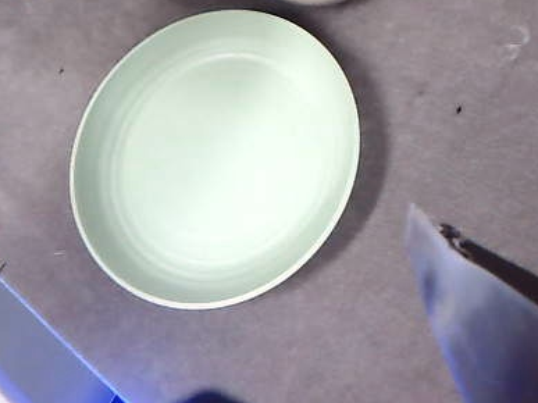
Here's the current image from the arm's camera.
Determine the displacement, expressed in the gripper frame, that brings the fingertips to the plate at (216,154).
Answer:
right by 12 mm, down by 104 mm, forward by 261 mm
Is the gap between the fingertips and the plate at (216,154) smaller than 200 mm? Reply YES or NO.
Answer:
NO
